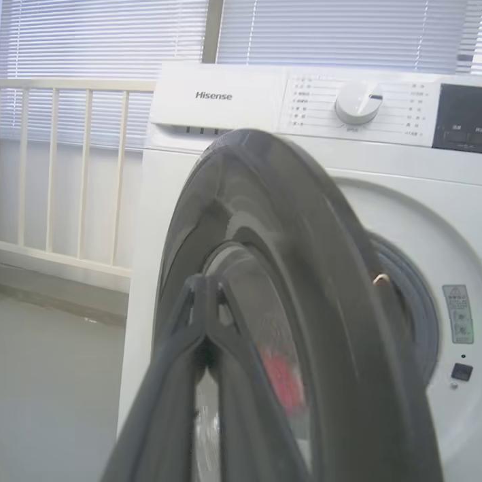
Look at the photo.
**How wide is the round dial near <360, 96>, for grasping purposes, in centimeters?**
My estimate is 5.4 centimeters.

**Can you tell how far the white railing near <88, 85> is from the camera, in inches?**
Close to 51.5 inches.

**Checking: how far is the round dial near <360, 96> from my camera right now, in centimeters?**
Estimated at 39.6 centimeters.

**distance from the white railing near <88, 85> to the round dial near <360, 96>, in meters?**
1.230 meters

